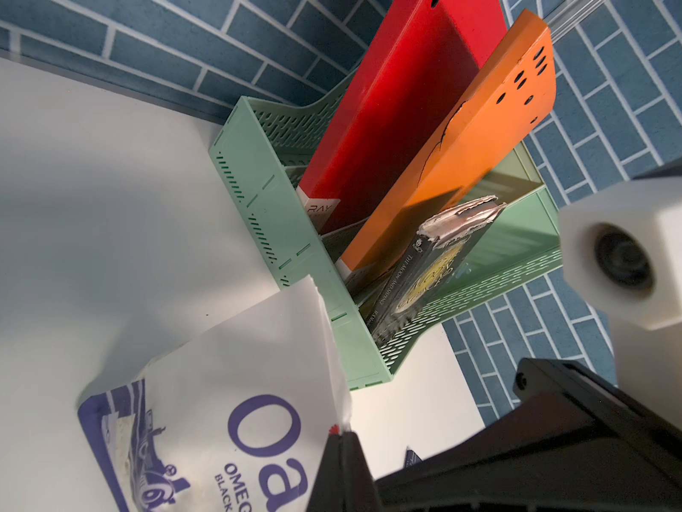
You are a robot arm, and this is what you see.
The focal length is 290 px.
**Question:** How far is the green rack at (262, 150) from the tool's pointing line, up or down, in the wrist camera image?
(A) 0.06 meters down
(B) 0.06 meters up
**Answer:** (B) 0.06 meters up

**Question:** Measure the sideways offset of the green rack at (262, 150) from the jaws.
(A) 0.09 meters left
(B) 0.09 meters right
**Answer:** (A) 0.09 meters left

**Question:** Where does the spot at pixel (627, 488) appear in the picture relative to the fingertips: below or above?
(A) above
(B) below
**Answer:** (B) below

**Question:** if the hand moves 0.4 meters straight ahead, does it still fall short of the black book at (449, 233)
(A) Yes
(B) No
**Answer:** (B) No

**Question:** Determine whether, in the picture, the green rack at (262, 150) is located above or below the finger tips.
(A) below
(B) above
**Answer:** (B) above

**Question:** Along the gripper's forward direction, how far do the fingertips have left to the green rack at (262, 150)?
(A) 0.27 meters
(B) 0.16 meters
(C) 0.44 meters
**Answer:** (A) 0.27 meters

